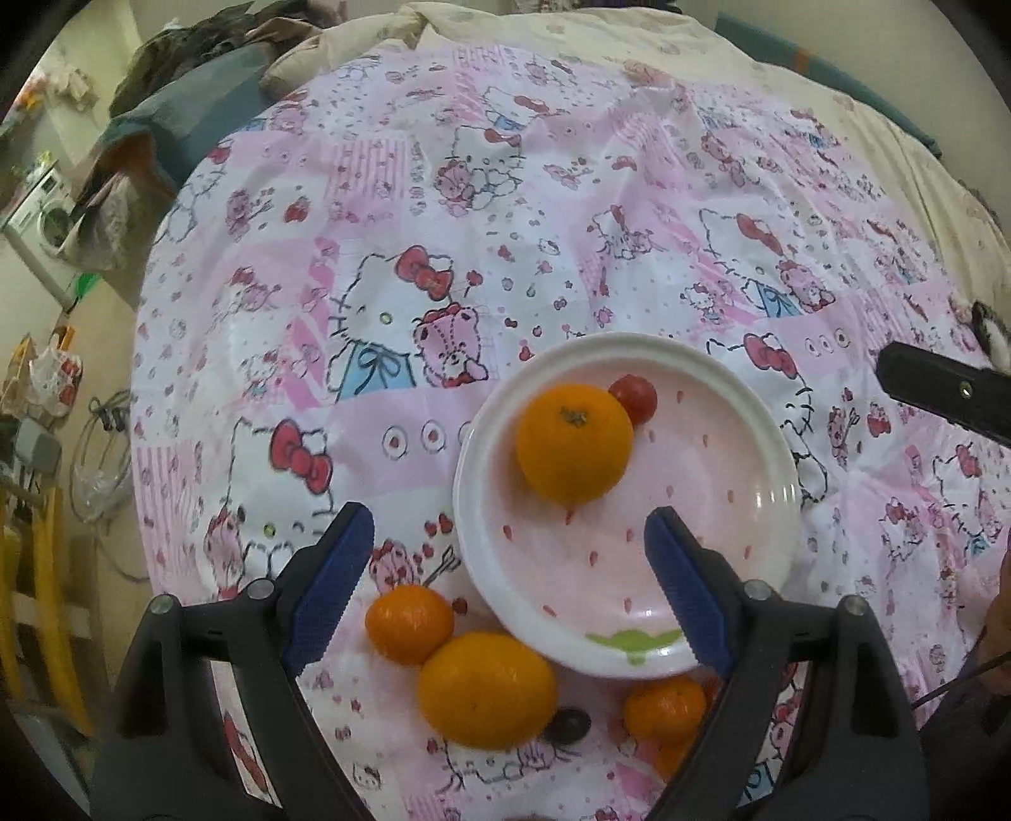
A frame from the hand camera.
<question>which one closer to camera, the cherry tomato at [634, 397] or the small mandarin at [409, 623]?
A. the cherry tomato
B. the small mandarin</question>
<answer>B</answer>
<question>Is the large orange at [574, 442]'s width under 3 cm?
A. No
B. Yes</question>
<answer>A</answer>
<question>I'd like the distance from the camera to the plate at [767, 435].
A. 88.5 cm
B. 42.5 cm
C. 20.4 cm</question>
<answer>C</answer>
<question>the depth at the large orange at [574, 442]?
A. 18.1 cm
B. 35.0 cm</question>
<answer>A</answer>
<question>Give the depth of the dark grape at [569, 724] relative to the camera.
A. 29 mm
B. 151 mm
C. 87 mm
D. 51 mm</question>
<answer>B</answer>
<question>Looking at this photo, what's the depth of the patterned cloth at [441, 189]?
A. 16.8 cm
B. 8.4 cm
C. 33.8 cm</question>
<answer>C</answer>
